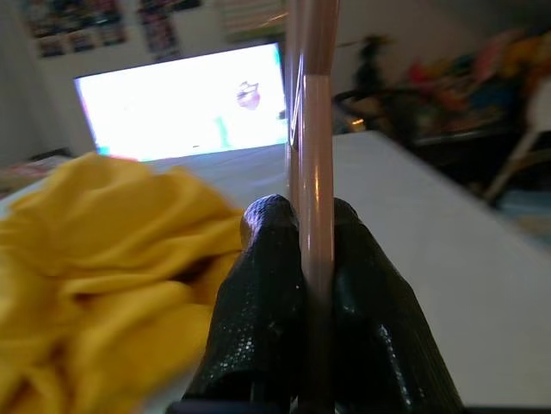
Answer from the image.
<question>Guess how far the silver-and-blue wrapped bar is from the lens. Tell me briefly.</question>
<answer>This image doesn't seem to have a silver-and-blue wrapped bar in it.</answer>
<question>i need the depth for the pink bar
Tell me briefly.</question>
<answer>0.064 m from the camera.</answer>
